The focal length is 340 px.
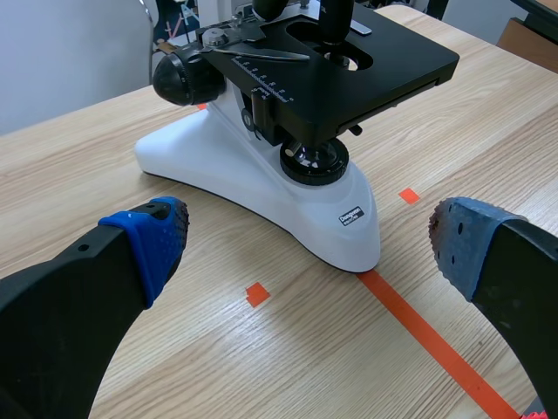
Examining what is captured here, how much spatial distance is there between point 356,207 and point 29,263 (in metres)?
0.323

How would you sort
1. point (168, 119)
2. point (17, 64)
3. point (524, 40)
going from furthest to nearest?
point (17, 64)
point (524, 40)
point (168, 119)

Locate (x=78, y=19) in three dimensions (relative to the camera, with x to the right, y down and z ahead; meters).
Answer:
(-0.666, -0.641, 1.109)

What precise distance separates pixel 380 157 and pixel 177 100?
25.8 cm

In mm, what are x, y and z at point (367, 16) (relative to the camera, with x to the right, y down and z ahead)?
(68, -159, 271)

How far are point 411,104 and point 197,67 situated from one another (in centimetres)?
34.7

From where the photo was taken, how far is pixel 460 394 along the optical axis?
27.3 centimetres

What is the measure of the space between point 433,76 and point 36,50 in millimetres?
1285

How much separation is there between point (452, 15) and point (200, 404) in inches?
80.75

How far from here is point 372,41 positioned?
9.69 inches

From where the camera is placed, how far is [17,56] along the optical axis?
1.042 metres

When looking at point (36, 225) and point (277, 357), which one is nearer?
point (277, 357)

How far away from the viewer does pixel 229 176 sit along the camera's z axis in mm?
349

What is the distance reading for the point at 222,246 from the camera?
352 millimetres

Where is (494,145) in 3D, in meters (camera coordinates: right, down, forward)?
(0.288, -0.095, 0.460)

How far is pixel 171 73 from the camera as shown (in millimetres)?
300

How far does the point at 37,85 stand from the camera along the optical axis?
3.672ft

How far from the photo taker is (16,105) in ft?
3.629

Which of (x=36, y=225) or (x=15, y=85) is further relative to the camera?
(x=15, y=85)

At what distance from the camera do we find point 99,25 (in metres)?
1.167

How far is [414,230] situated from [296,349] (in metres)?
0.182

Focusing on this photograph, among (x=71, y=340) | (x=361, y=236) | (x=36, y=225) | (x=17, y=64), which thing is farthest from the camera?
(x=17, y=64)

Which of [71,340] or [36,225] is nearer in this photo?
[71,340]
